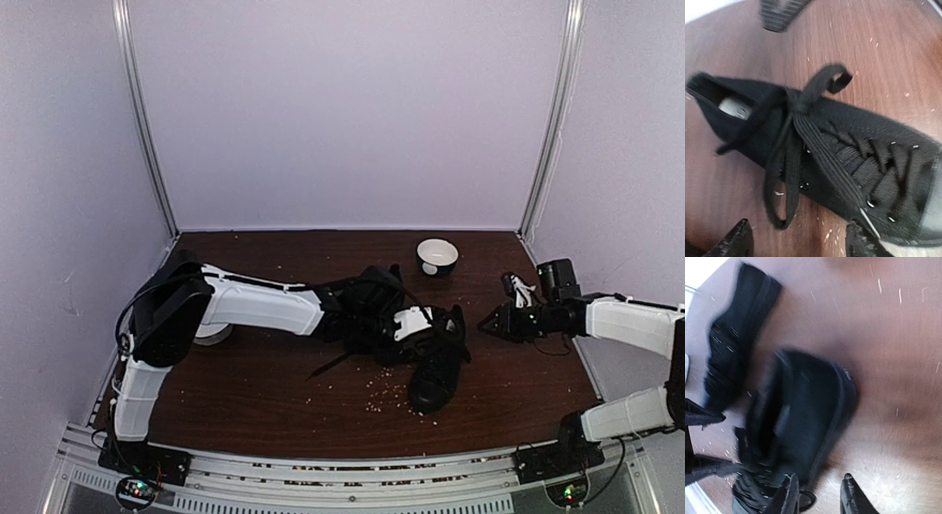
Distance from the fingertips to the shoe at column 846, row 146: 6 cm.
